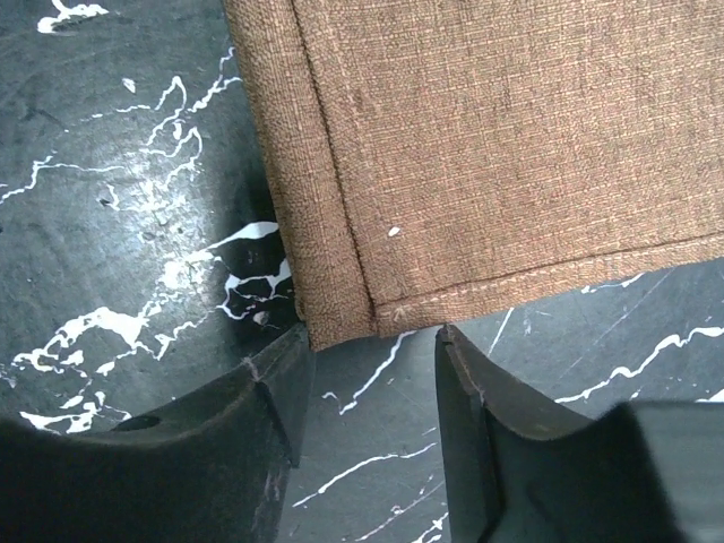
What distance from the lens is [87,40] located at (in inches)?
4.98

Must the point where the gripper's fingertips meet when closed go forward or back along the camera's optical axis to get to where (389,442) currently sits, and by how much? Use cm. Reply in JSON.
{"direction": "forward", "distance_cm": 2.4}

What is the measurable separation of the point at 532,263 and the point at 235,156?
0.10 metres

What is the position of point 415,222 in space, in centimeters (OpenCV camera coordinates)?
(1.7, -1.5, 14.9)

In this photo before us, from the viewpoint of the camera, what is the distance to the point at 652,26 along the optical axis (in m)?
0.14

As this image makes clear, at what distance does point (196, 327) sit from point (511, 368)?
0.352 ft

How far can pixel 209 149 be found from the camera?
0.452 feet

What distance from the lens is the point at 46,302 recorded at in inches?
5.59

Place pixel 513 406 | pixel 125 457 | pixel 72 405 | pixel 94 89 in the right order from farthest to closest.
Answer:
pixel 72 405 → pixel 94 89 → pixel 513 406 → pixel 125 457

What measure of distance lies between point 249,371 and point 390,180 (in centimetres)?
7.0

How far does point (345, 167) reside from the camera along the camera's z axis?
0.464 ft

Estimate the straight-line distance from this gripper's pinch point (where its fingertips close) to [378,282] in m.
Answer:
0.02

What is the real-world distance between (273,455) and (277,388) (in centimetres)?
1.4

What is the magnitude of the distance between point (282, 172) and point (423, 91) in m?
0.05

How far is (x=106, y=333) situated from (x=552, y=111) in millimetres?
148

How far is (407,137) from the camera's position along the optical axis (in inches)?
5.63

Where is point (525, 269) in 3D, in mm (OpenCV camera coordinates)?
(54, -1, 158)

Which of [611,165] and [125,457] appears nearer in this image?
[125,457]

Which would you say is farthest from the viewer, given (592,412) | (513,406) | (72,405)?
(592,412)

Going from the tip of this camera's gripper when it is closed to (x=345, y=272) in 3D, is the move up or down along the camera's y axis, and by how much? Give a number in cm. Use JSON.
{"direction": "up", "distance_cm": 1.9}

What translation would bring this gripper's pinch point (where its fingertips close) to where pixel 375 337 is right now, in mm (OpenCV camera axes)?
(1, 3, 12)

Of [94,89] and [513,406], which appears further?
[94,89]

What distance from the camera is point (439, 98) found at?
141 millimetres

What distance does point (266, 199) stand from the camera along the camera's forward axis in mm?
144

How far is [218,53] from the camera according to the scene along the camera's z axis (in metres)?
0.13

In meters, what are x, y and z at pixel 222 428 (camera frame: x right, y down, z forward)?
(-0.021, 0.024, 0.076)

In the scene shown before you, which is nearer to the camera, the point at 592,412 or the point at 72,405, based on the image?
the point at 72,405
